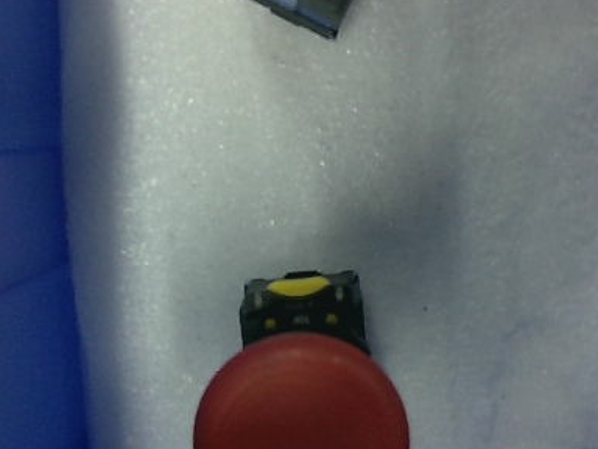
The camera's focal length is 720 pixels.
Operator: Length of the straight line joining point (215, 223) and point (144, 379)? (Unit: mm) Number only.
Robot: 49
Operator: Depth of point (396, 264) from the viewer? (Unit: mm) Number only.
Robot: 201
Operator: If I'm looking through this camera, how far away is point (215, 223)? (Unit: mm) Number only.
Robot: 201
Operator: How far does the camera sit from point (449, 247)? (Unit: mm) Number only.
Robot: 201
